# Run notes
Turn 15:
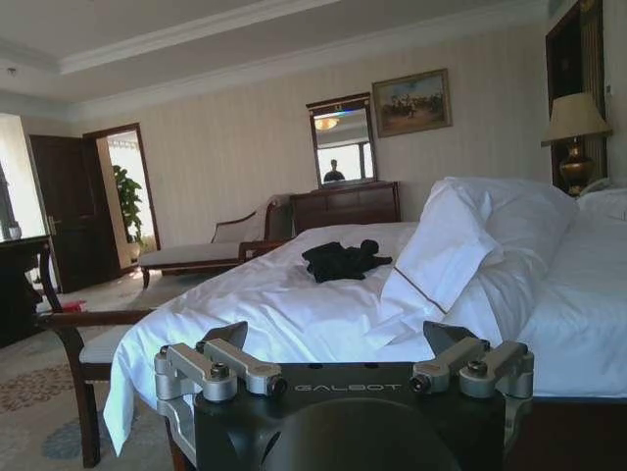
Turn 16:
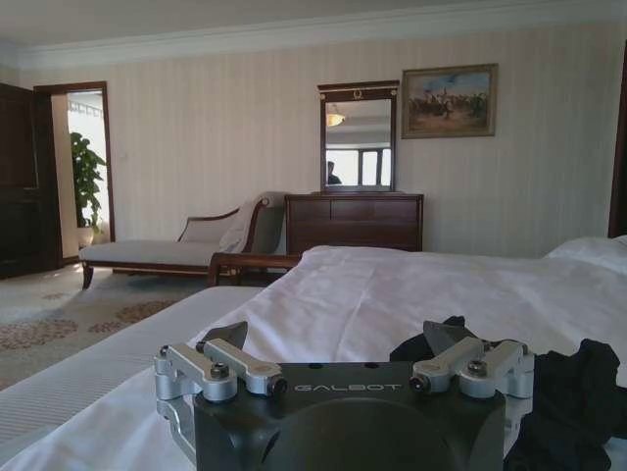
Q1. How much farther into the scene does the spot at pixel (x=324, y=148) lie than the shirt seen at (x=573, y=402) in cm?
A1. Roughly 319 cm

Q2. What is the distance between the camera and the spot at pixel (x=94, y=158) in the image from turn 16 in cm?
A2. Roughly 463 cm

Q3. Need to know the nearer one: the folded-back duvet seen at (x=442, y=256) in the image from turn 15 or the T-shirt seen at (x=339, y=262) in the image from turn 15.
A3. The folded-back duvet

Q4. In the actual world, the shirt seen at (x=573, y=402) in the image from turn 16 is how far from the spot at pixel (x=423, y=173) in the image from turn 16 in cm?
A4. Roughly 327 cm

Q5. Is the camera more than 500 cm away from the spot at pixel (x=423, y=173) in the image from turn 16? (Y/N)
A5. N

